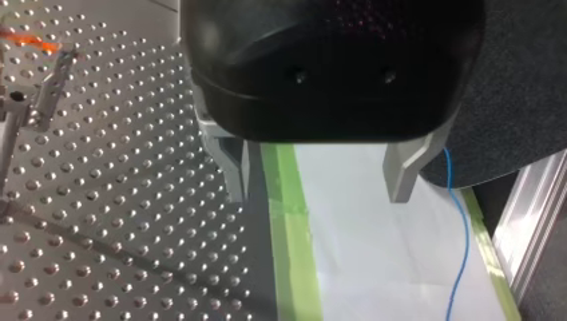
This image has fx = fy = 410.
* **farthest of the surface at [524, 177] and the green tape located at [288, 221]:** The surface at [524, 177]
